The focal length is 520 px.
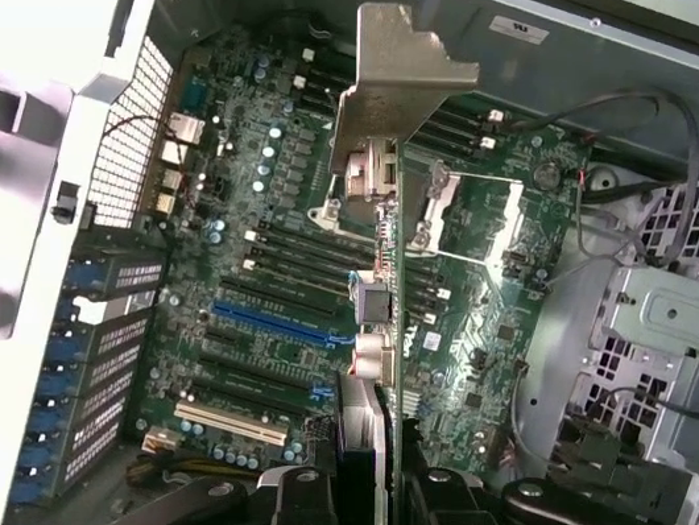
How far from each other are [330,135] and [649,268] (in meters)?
0.236

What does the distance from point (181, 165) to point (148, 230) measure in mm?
54

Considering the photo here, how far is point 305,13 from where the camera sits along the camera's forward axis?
0.352 m

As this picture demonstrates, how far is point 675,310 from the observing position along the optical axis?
0.333 metres

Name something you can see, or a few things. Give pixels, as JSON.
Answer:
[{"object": "gpu", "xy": [396, 296]}]

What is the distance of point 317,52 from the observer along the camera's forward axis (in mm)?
387

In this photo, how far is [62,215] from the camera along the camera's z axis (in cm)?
23.8

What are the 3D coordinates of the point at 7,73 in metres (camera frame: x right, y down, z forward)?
(-0.266, -0.147, 0.399)

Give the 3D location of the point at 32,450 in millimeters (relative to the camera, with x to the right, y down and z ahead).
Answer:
(-172, 102, 268)

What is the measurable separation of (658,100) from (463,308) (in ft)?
0.607

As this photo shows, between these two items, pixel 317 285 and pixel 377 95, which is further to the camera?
pixel 317 285

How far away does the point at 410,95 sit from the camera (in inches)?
4.37

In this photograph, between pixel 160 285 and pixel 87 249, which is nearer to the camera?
pixel 87 249

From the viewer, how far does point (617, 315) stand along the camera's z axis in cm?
33.1

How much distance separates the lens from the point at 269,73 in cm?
39.2

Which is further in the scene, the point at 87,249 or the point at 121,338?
the point at 121,338

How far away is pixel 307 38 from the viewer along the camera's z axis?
384 mm

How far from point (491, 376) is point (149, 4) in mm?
337
